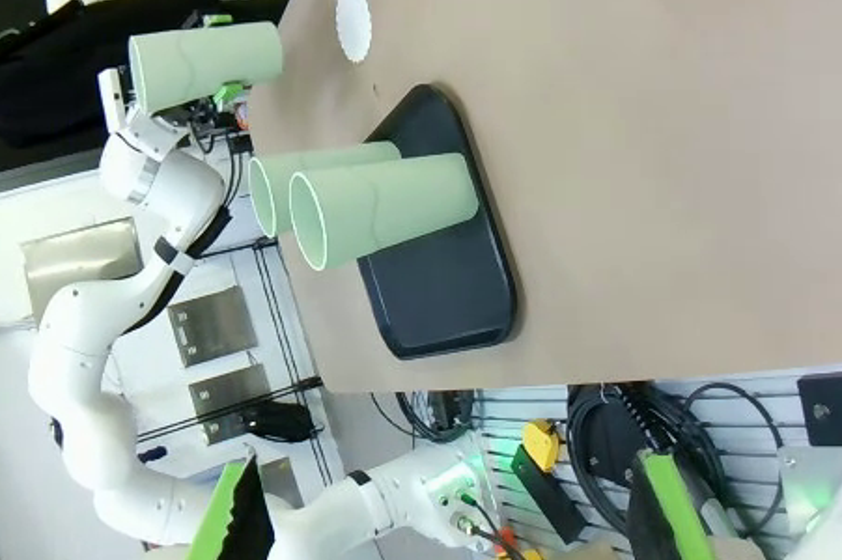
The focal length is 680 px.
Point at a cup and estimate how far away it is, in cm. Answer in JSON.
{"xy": [350, 211], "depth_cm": 54.7}
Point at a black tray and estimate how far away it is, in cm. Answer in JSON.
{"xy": [441, 288], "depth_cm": 73.2}
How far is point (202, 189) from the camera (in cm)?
87.5
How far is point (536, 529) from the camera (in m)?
0.985
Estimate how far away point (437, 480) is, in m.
1.065
